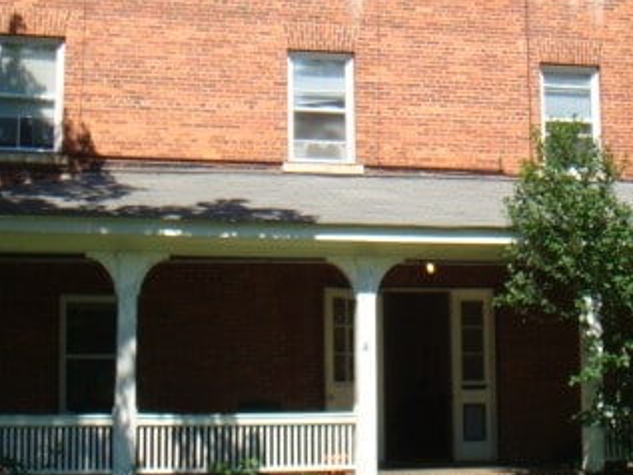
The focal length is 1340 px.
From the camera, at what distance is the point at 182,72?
18.1 meters

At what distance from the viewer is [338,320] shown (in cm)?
1784

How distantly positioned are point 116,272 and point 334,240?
2362 millimetres

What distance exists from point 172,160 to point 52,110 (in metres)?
1.72

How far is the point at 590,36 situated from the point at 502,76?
4.92 feet

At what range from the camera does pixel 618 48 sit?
760 inches

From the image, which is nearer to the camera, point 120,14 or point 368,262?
point 368,262

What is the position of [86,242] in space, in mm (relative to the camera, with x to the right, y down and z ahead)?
(-2449, 48, 14482)

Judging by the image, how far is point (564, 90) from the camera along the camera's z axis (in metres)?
19.2

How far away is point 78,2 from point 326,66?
11.4 ft

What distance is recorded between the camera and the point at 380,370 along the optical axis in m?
18.1

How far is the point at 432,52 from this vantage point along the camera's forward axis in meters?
18.8

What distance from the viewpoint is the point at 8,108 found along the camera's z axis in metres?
17.8

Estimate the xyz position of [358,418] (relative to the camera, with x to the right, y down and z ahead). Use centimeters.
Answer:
(47, 201, 1504)

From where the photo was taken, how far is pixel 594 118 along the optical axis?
63.0ft

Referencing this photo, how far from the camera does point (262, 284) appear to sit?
17469 millimetres

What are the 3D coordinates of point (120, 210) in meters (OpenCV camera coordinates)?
(-2.08, -0.29, 14.42)

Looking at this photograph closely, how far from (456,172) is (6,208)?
682 centimetres

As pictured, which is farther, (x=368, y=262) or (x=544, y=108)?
(x=544, y=108)

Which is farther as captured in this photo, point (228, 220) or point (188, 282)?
point (188, 282)

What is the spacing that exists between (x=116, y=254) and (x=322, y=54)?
5366mm
